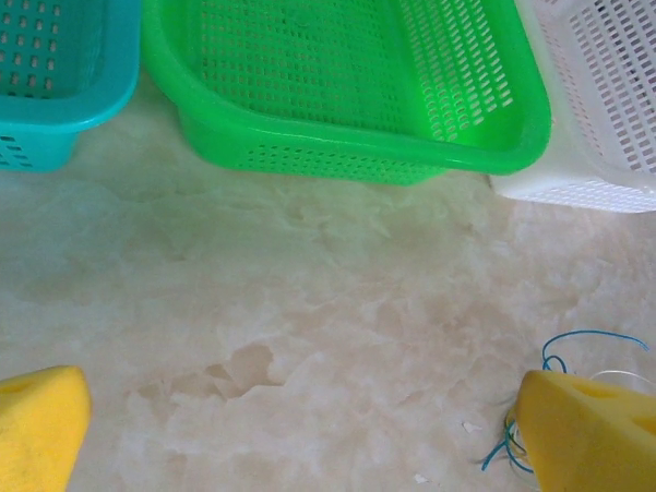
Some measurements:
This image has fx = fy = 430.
Input: Which way should someone move the teal basket at pixel (48,36) so it appears centred left-to-right in the photo, with the camera unchanged?
Output: right
Input: Seen in this image, does the gripper lie right or left of the green plastic basket at pixel (366,74)?
Output: left
Input: What's the vertical direction in the image for the gripper to retreat from the teal basket at pixel (48,36)?
Output: down
